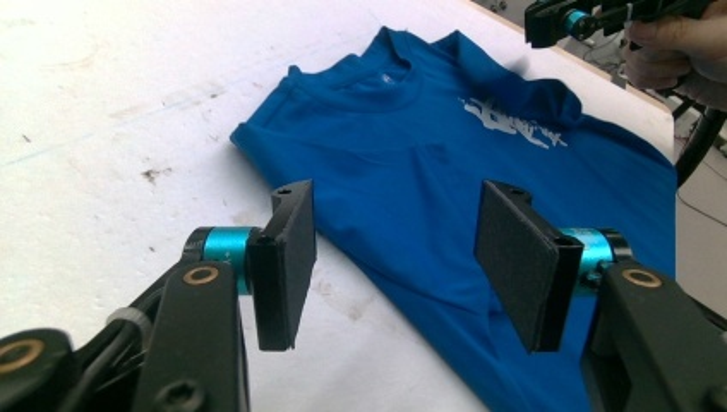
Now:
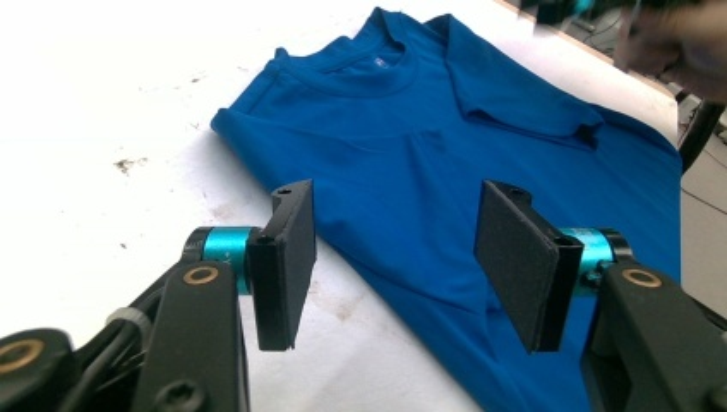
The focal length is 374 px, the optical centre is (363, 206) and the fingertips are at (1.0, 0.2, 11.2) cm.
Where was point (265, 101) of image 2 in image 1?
[280, 115]
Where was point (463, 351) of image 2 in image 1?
[467, 349]
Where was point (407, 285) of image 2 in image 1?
[413, 288]
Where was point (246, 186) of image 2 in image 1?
[263, 195]
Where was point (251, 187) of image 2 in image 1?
[267, 196]
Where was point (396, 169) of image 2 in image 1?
[403, 179]
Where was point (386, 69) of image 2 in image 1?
[392, 85]
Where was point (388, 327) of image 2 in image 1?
[396, 327]
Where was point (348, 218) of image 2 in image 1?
[358, 226]
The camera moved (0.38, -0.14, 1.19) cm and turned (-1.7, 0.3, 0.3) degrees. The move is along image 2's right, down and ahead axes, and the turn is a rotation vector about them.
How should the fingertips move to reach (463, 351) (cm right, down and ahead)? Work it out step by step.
In image 1: (467, 349)
Lens distortion: small
Without the rotation = (467, 349) rotated by (1.7, -0.3, -0.3) degrees = (464, 336)
Shift in y = 336 - 351 = -15 px
Pixels from centre = 336 - 206 = 130 px
Depth = (focal length * move down - pixels from centre * move ahead) / shift = (374 * (-0.14) - 130 * 1.19) / (-15) = (-52.36 - 154.7) / (-15) = -207.06 / (-15) = 13.8 cm
Right of the camera = (x - centre x) * depth / focal length = (463 - 363) * 13.8 / 374 = 3.7 cm
Down from the camera = (y - centre y) * depth / focal length = (351 - 206) * 13.8 / 374 = 5.4 cm
From the fingertips = (right, down, depth) - fingertips = (3.7, 5.4, 13.8) - (1.0, 0.2, 11.2) = (2.7, 5.2, 2.6) cm
Between the fingers? no
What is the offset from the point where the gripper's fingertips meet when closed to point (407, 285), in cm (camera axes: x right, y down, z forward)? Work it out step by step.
In image 1: (413, 288)
Lens distortion: small
Without the rotation = (413, 288) rotated by (1.7, -0.3, -0.3) degrees = (411, 276)
Shift in y = 276 - 285 = -9 px, too small to triangulate
Depth by eye ~ 16.1 cm
Right of the camera = (x - centre x) * depth / focal length = (407 - 363) * 16.1 / 374 = 1.9 cm
Down from the camera = (y - centre y) * depth / focal length = (285 - 206) * 16.1 / 374 = 3.4 cm
From the fingertips = (right, down, depth) - fingertips = (1.9, 3.4, 16.1) - (1.0, 0.2, 11.2) = (0.9, 3.2, 4.9) cm
Between the fingers? no
